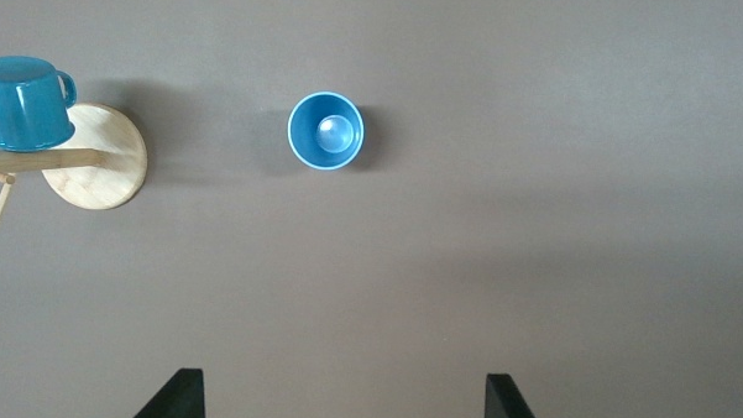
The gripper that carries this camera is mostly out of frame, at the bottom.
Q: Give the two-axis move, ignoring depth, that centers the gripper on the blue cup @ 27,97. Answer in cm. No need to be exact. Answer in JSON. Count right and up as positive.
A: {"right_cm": -31, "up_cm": 15}
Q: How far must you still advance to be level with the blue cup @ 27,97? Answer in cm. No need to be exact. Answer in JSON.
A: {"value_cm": 28}
